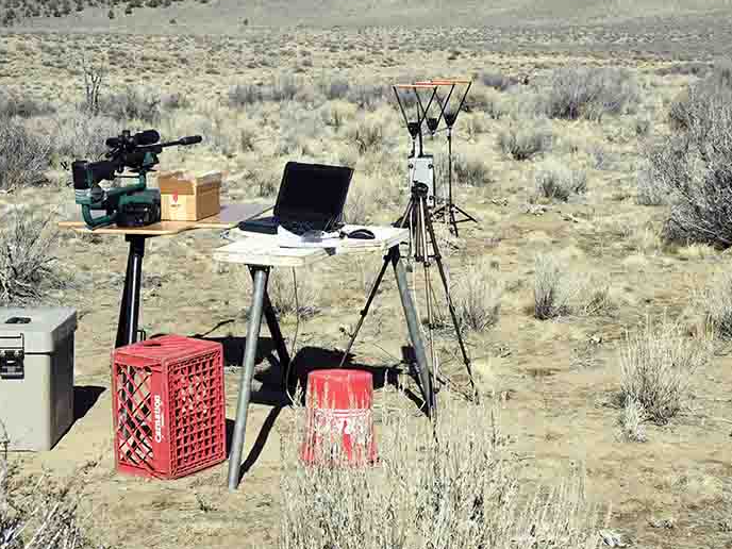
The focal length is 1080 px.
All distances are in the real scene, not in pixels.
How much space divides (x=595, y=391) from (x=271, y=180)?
8.26 metres

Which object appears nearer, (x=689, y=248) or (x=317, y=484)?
(x=317, y=484)

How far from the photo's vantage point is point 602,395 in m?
6.56

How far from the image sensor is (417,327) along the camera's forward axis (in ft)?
18.9

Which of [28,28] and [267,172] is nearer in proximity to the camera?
[267,172]

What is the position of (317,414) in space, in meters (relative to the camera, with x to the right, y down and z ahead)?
(-0.21, 0.61, 4.78)

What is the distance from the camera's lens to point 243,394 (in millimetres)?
5169

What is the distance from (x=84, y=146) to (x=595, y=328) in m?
10.8

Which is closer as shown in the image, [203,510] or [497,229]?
[203,510]

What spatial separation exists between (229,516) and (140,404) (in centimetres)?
78

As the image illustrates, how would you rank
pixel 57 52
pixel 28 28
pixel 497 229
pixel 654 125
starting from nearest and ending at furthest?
pixel 497 229, pixel 654 125, pixel 57 52, pixel 28 28

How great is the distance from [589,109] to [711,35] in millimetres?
29919

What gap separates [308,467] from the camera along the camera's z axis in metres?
3.28

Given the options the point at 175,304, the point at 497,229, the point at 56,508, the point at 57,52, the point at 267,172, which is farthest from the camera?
the point at 57,52

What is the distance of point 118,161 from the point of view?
5934 millimetres

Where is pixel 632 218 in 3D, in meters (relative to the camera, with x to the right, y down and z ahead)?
(3.00, -0.63, 12.01)

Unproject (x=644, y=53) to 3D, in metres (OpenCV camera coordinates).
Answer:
(10.13, -8.03, 38.70)

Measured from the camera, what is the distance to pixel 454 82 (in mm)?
9673

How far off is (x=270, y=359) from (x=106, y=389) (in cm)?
118

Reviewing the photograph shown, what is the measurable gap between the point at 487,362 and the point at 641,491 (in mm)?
2209

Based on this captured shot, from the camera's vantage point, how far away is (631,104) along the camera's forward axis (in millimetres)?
21996

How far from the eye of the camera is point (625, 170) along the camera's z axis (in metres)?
15.3

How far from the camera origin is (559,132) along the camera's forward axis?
61.6ft
